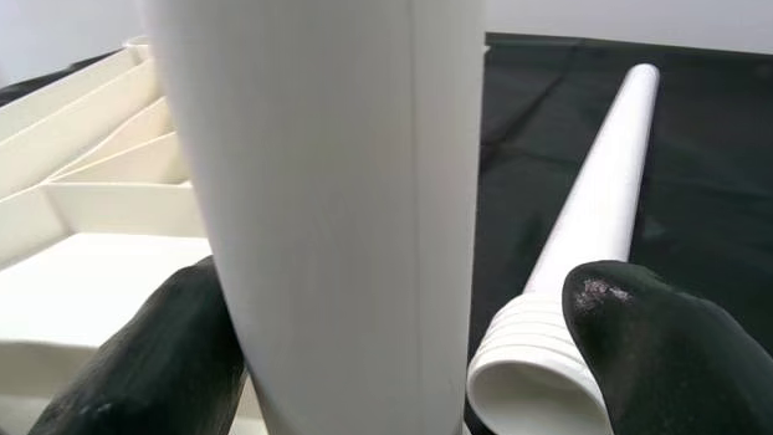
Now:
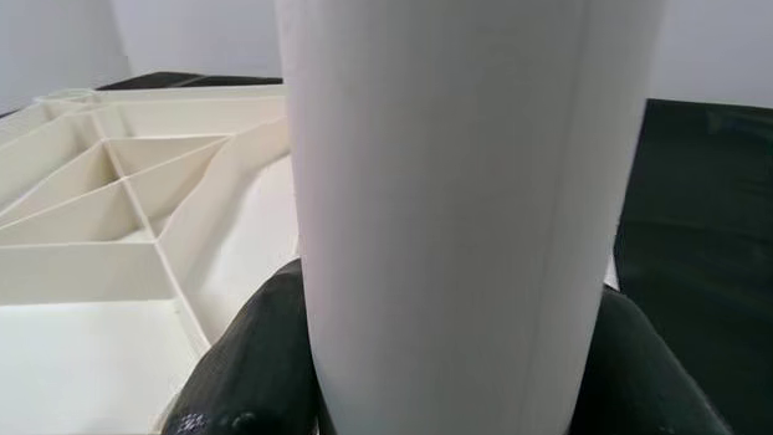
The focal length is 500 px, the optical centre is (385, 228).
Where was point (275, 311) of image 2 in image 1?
on the gripper
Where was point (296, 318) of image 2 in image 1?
on the gripper
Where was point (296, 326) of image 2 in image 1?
on the gripper
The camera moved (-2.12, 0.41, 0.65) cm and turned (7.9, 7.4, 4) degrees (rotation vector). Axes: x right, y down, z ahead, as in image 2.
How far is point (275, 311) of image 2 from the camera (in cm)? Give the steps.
Match in image 1: it moves with the camera, so can't triangulate
Depth by eye ≈ 6.7 cm
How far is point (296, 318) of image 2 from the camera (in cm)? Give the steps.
Match in image 1: it moves with the camera, so can't triangulate
Depth by eye ≈ 6.7 cm
